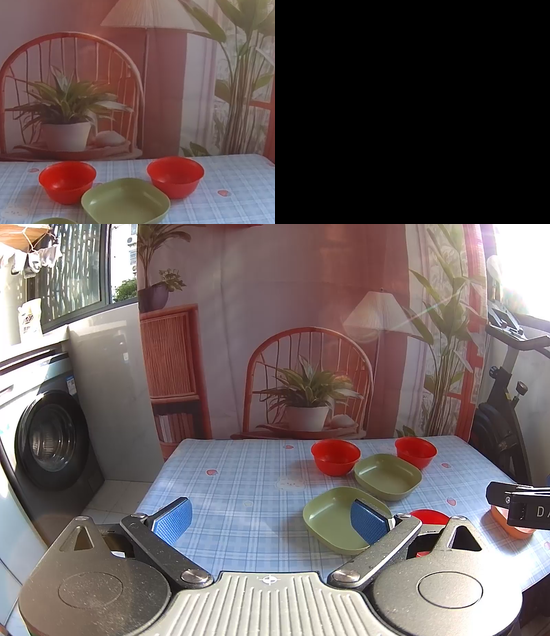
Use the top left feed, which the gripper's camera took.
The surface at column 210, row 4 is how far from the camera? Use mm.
750 millimeters, roughly.

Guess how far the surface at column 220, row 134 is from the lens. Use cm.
About 88.1 centimeters.

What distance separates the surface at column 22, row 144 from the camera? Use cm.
Depth: 82.0 centimeters.

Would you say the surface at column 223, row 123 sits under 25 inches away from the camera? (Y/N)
N

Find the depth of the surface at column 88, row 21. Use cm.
The camera is 73.2 centimeters from the surface at column 88, row 21.

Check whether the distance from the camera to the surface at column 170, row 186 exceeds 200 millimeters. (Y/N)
Y

